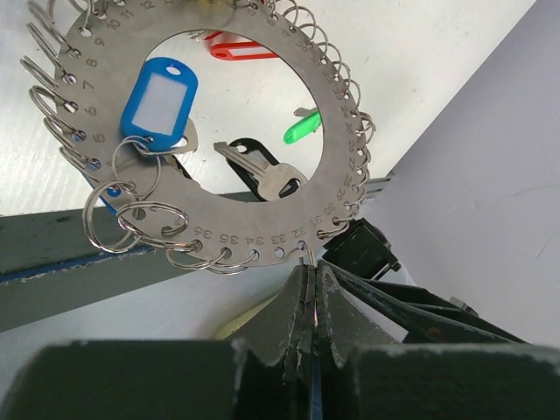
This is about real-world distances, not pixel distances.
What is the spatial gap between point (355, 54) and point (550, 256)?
54.3 centimetres

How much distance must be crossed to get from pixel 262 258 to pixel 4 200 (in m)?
0.17

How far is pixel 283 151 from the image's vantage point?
43.6 centimetres

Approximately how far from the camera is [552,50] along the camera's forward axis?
0.59 meters

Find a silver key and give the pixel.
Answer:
(267, 175)

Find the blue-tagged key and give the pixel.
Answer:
(158, 101)

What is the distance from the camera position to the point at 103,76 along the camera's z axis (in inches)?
5.42

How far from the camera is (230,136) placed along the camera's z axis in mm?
348

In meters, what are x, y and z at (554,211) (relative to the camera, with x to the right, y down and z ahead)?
(0.485, 0.002, 0.623)

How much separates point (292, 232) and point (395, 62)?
1.296ft

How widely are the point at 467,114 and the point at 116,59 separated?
2.282 ft

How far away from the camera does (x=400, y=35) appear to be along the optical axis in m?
0.43

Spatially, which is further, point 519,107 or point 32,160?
point 519,107

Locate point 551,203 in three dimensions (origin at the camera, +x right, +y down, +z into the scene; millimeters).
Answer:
(480, -12, 624)

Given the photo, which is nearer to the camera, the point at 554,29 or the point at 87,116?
the point at 87,116

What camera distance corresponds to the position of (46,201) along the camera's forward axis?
9.98 inches

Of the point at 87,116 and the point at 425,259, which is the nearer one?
the point at 87,116

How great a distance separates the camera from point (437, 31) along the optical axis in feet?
1.62

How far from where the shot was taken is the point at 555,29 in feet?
1.91

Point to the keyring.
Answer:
(230, 229)
